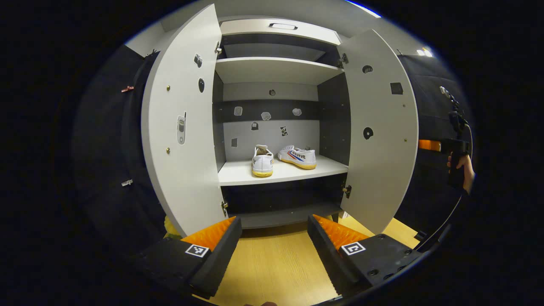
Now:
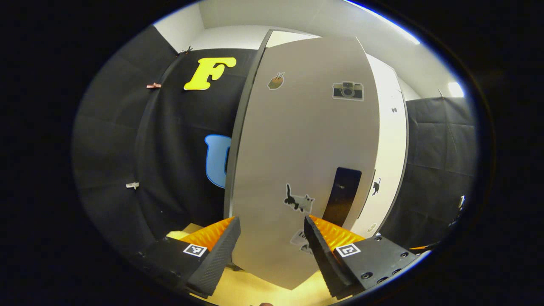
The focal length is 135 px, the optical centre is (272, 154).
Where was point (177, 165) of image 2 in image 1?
hidden
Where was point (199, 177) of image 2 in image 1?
hidden
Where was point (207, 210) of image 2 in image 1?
hidden
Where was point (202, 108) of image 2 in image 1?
hidden
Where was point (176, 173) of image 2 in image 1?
hidden
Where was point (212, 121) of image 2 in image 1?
hidden
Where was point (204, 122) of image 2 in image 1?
hidden
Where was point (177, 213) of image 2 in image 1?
hidden
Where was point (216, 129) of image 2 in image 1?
hidden
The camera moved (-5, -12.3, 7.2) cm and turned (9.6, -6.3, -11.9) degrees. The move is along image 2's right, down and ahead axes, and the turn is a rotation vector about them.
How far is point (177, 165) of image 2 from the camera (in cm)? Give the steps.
Match in image 1: hidden, so can't triangulate
Depth by eye ≈ 60.3 cm
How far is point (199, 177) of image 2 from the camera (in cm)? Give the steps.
Match in image 1: hidden, so can't triangulate
Depth by eye ≈ 62.1 cm
